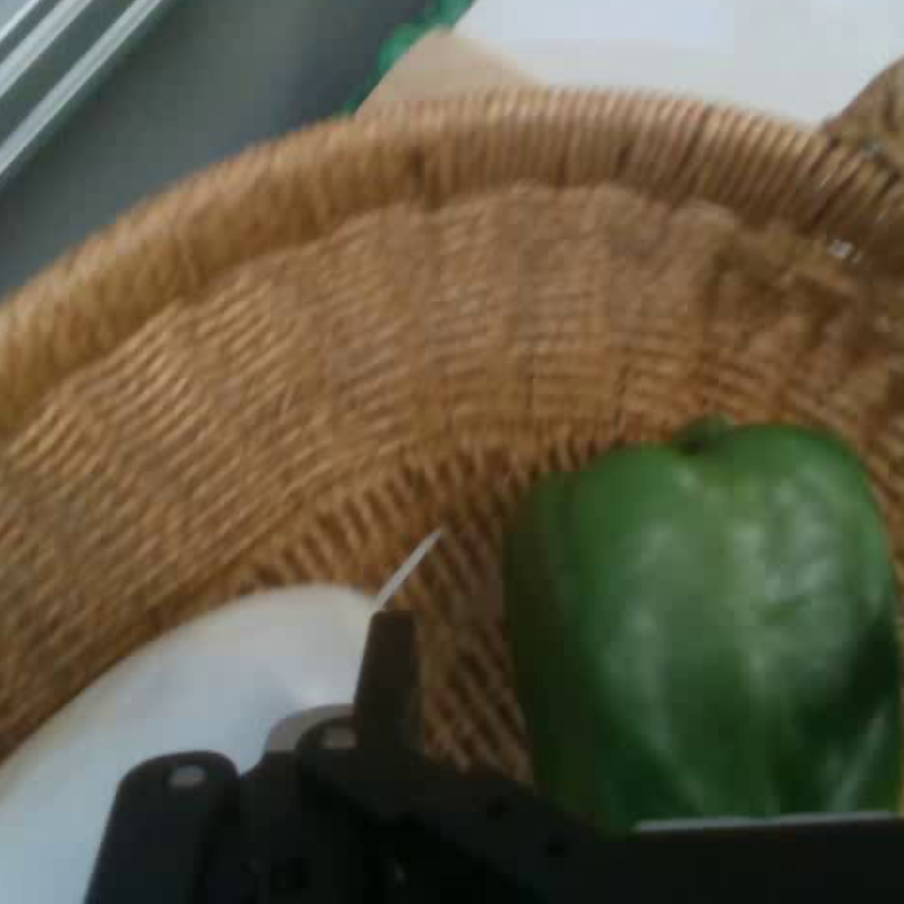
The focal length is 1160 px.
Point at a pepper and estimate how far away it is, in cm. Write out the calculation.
Pixel: (706, 615)
Edges: (507, 634), (899, 609)
Apparent size = √((899 - 507)² + (634 - 609)²) = 393 px
Real size ≈ 7.6 cm
Depth = focal length · real size / apparent size = 1160 · 7.6 / 393 = 22.4 cm
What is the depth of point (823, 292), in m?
0.266
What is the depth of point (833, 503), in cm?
21.5
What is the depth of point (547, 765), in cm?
22.4
